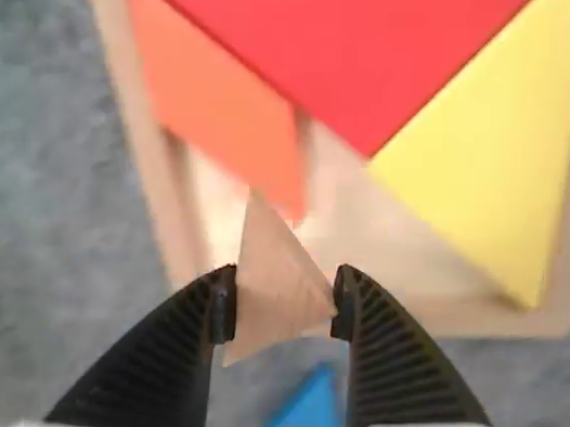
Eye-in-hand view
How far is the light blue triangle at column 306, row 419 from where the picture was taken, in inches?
7.1 inches
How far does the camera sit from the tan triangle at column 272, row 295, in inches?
4.5 inches
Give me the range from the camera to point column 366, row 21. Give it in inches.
4.3 inches
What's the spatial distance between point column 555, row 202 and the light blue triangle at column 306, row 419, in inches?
4.5 inches
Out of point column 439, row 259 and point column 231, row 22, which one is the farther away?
point column 439, row 259
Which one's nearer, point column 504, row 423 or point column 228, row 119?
point column 228, row 119
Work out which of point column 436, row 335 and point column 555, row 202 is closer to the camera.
point column 555, row 202
